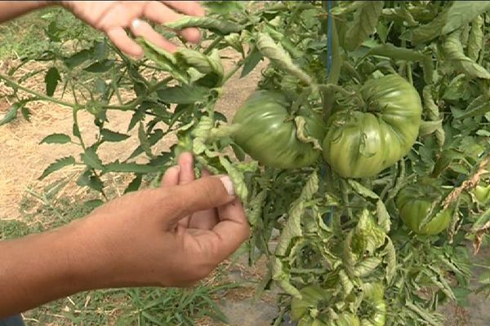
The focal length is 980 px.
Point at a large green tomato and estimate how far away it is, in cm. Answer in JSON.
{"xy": [374, 129], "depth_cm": 87.3}
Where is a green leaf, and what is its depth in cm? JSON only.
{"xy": [296, 215], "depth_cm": 89.4}
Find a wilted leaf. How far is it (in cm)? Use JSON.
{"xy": [207, 24], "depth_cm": 83.8}
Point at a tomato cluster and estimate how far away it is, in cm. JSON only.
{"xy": [339, 133], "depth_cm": 87.7}
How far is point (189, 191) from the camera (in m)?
0.842
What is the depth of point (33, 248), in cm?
84.8
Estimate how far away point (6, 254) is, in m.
0.850
